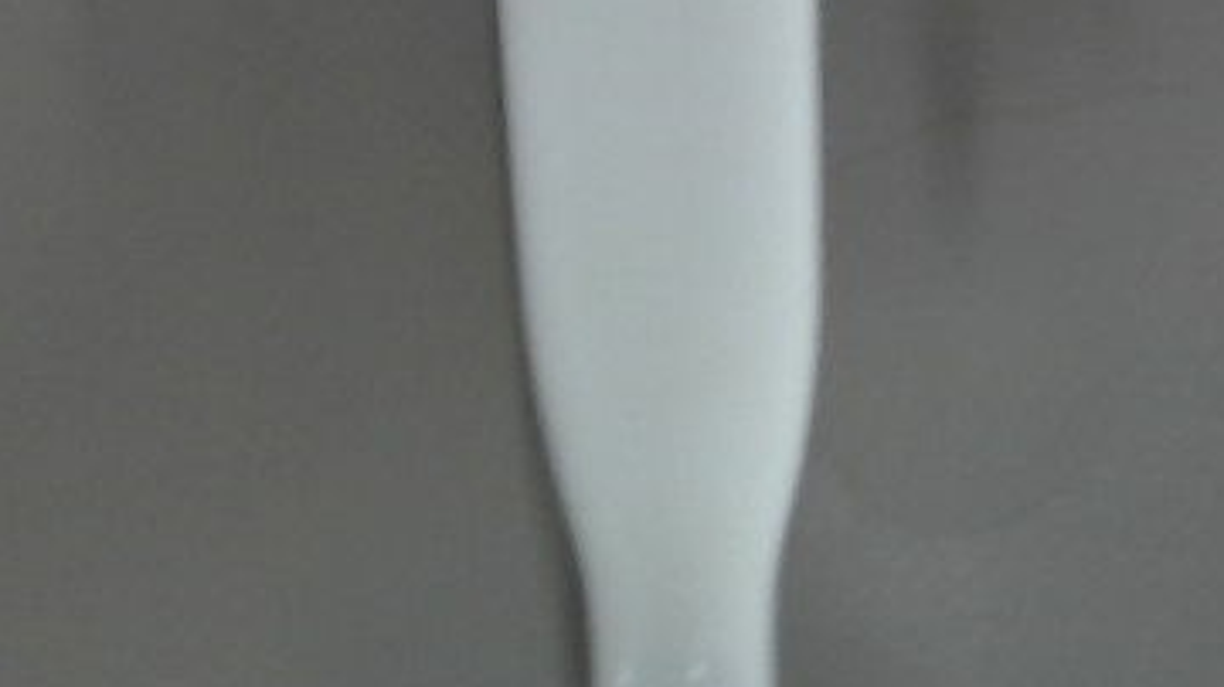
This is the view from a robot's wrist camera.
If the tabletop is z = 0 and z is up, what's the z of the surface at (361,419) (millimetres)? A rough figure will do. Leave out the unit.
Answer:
0
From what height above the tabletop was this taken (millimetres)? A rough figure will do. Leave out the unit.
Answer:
243
